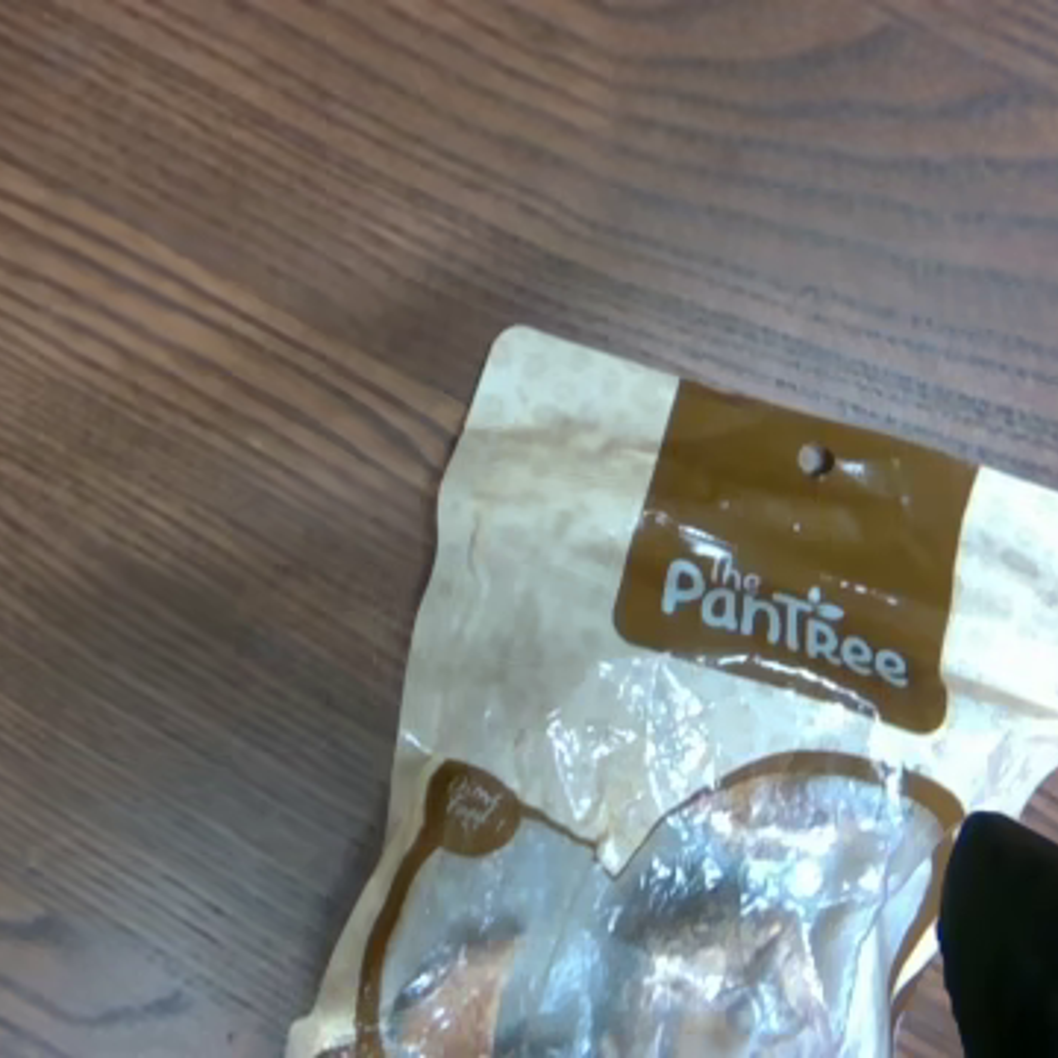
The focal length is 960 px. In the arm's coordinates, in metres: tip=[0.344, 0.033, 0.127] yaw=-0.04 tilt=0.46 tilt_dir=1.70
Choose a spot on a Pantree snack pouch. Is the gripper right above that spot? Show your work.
Pantree snack pouch: at (783, 630)
Spot straight below the gripper: (463, 680)
Error right in the image: about 0.068 m
Error up in the image: about 0.014 m
Image right, in the arm's axes = (cos(yaw), sin(yaw)) = (cos(-0.04), sin(-0.04)) = (0.999, -0.040)
Image up, in the arm's axes = (-sin(yaw), cos(yaw)) = (0.040, 0.999)
Move = error right * image right + error up * image up = 0.068 * (0.999, -0.040) + 0.014 * (0.040, 0.999) = (0.068, 0.011) m
Target = tip + move = (0.344, 0.033) + (0.068, 0.011) = (0.412, 0.044) m
Length of the move = sqrt(0.068^2 + 0.011^2) = 0.069 m
Lined up (within 0.02 m)? 0.069 >= 0.02, so no
